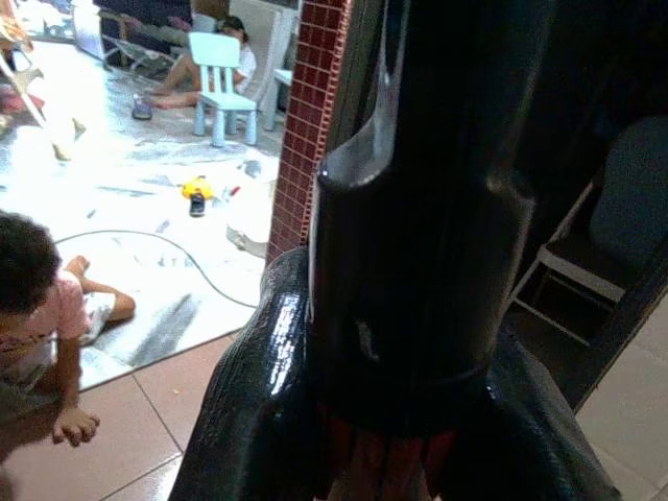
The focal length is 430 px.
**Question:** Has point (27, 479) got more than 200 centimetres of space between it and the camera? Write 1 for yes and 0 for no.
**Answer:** 0

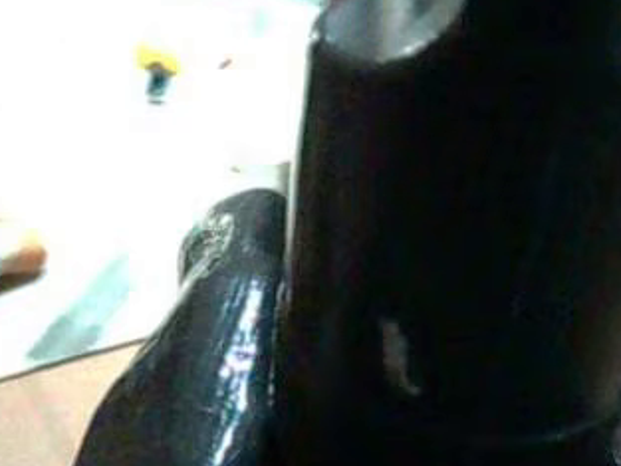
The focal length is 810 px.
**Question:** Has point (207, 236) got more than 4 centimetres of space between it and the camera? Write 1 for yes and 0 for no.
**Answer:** 1

